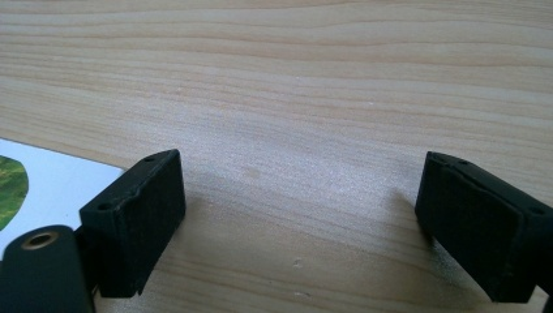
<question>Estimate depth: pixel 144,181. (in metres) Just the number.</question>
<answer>0.068</answer>
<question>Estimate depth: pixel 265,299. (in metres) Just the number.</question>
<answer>0.088</answer>
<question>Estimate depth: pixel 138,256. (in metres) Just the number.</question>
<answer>0.064</answer>
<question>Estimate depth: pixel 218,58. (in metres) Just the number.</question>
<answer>0.133</answer>
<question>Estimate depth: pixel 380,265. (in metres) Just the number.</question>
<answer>0.092</answer>
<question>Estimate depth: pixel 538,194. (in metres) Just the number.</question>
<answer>0.102</answer>
